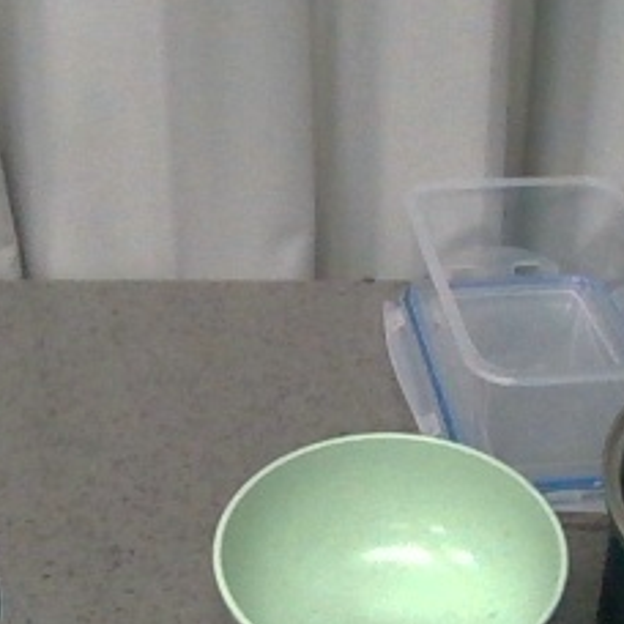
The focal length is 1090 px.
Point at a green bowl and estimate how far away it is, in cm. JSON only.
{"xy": [392, 578], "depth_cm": 46.5}
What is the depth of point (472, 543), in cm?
46.1
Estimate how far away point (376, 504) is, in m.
0.470
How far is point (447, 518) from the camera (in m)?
0.467
